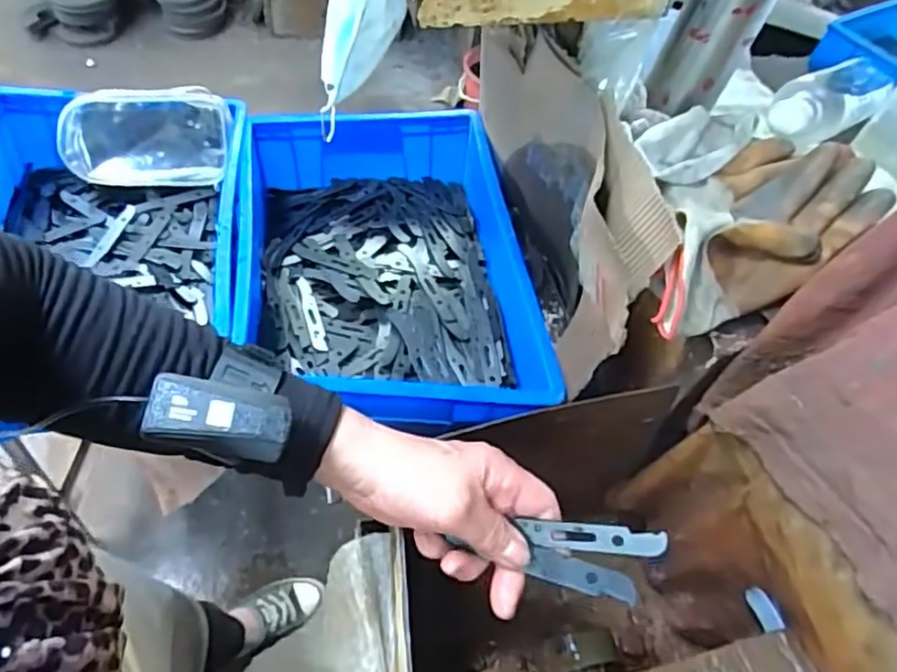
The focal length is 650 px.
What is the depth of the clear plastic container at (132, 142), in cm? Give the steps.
Edges: (56, 136), (228, 136)
True size ≈ 21.8 cm
Apparent size = 228 - 56 = 172 px
Depth = focal length × true size / apparent size = 650 × 21.8 / 172 = 82.4 cm
